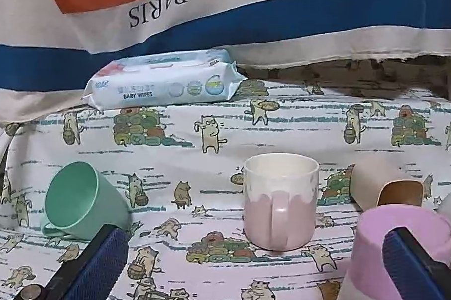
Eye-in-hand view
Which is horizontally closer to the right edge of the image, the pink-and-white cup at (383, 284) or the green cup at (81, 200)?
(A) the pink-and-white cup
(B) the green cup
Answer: (A)
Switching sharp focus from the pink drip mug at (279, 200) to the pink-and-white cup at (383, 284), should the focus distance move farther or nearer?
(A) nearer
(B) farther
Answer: (A)
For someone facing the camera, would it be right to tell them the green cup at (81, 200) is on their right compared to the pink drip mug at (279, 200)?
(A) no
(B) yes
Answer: (B)
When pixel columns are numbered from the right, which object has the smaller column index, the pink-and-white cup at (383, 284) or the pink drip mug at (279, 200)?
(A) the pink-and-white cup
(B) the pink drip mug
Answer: (A)
